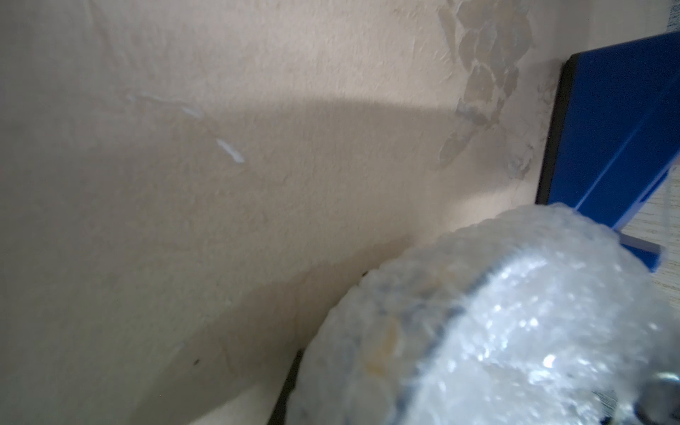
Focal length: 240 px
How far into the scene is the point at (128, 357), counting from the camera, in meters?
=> ~0.068 meters.
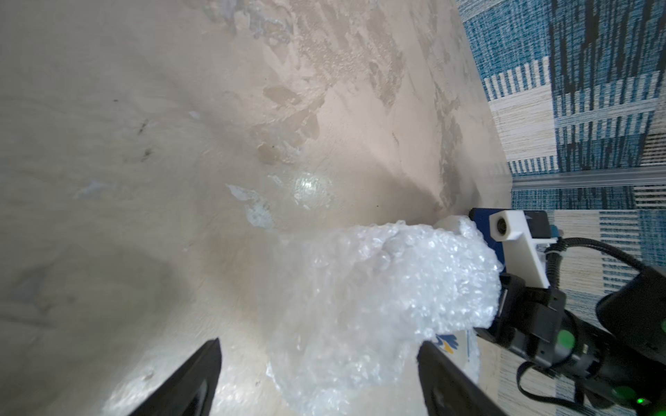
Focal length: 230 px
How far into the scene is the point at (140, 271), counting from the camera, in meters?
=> ~0.101 meters.
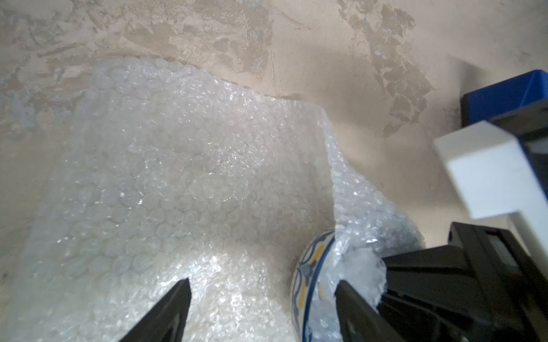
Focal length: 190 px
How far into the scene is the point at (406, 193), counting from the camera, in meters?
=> ~0.203 meters.
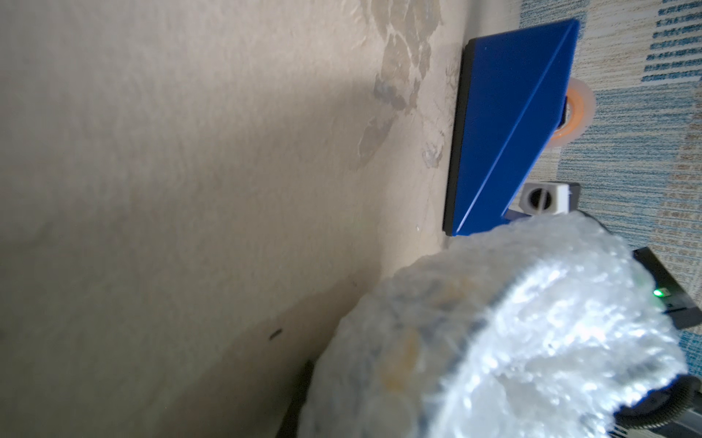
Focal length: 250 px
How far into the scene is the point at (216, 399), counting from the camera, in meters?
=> ~0.061 meters.
